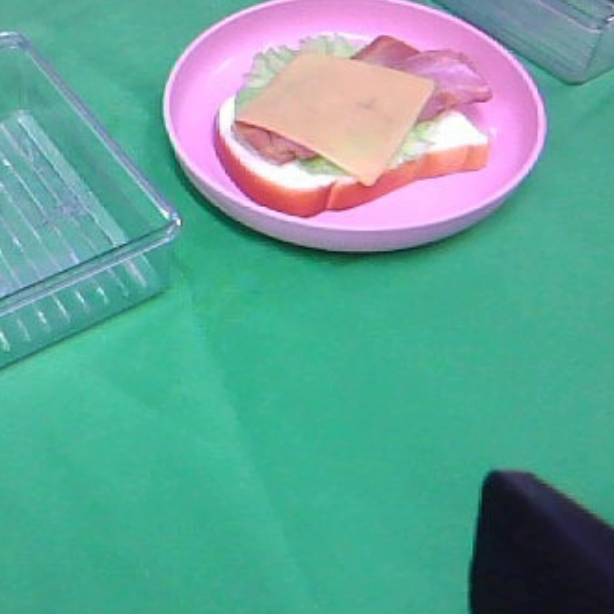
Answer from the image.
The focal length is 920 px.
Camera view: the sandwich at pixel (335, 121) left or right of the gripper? right
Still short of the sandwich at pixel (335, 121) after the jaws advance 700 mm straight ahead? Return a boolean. False
